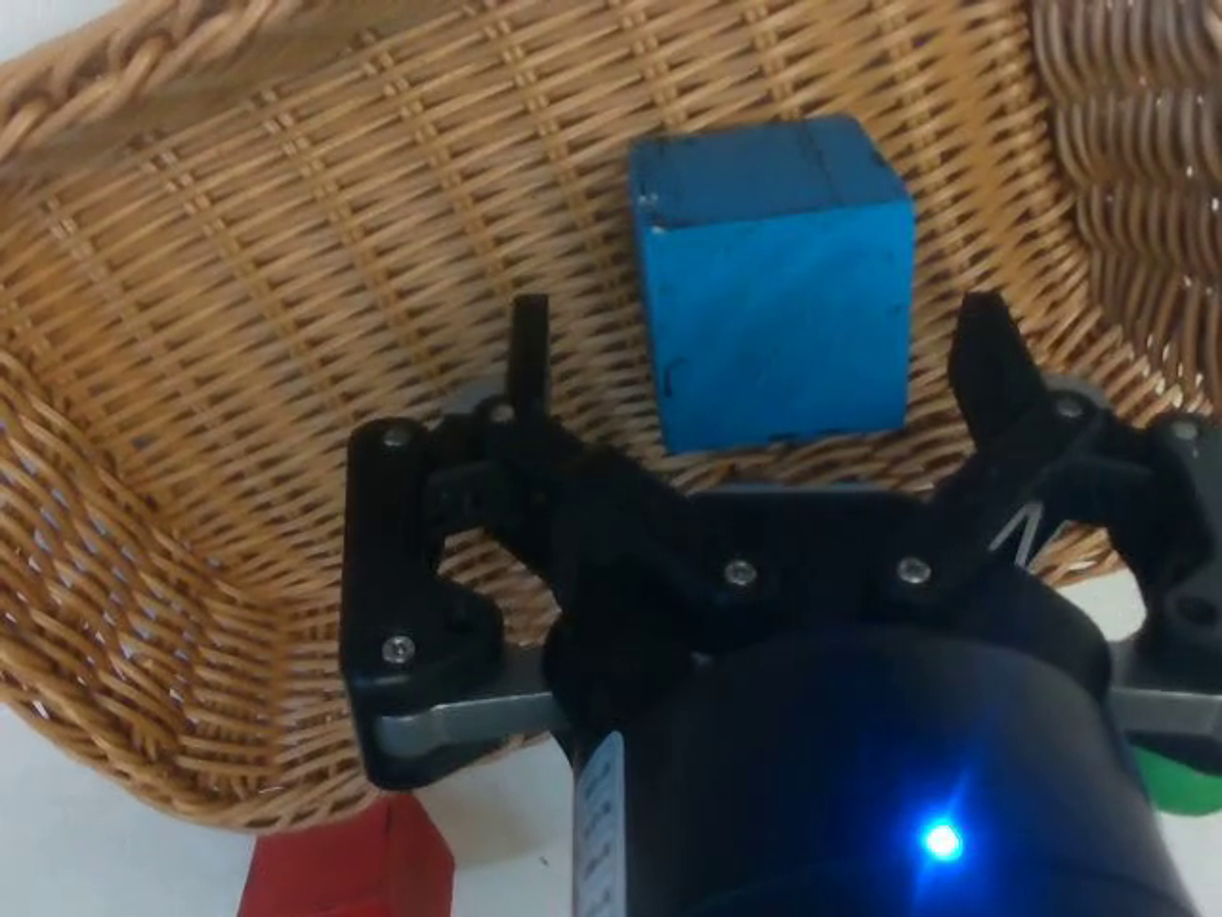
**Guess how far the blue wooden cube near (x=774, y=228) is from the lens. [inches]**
8.4 inches

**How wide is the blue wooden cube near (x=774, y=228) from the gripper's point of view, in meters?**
0.050 meters

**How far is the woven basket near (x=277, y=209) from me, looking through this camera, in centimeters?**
26.2 centimeters

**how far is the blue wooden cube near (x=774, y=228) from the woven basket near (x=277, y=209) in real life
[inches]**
4.6 inches

